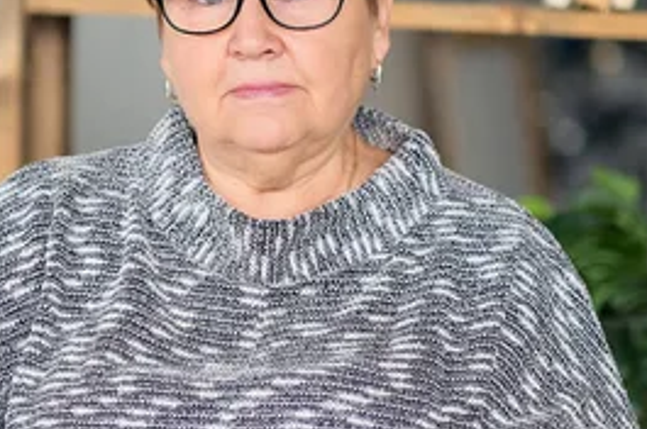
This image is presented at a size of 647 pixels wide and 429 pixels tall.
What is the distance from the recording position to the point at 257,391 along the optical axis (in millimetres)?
3163

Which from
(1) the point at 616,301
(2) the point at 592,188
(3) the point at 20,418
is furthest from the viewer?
(2) the point at 592,188

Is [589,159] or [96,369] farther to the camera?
[589,159]

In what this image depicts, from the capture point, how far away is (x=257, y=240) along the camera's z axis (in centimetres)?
335

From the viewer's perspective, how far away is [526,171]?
6896mm

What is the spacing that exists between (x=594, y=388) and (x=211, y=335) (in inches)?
13.0

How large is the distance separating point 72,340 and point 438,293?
1.04 feet

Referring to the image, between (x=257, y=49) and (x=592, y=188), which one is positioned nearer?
(x=257, y=49)

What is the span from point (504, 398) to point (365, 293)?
162 millimetres

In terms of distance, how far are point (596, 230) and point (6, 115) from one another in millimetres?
798

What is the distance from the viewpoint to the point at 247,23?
10.7ft

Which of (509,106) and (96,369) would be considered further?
(509,106)

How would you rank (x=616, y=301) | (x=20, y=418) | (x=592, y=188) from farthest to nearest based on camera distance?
(x=592, y=188) > (x=616, y=301) > (x=20, y=418)

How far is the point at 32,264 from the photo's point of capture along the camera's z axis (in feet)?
10.9

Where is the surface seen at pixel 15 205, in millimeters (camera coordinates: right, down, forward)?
(-272, -8, 3387)

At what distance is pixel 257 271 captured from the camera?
130 inches

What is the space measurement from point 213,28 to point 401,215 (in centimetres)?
24

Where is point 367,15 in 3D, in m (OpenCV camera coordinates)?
(0.04, -0.17, 3.35)

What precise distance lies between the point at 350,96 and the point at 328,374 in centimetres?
29

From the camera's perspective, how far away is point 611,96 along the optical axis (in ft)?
22.4

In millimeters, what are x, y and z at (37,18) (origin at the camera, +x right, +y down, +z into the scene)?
(-382, -263, 5115)

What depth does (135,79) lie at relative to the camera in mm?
6704

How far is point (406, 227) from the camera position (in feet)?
11.0
